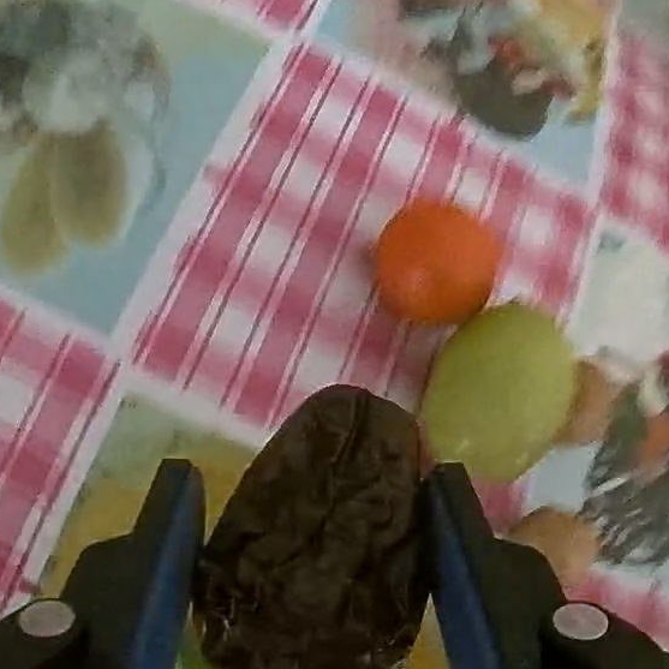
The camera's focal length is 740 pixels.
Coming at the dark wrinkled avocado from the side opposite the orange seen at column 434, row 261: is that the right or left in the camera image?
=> Left
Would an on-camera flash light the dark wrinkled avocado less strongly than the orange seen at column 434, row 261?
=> No
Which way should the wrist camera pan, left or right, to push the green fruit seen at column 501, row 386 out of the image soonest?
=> Left
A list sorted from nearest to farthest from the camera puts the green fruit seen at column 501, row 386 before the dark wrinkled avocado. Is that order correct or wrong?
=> Wrong
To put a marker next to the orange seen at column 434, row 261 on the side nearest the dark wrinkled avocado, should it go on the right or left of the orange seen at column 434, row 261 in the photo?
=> Left
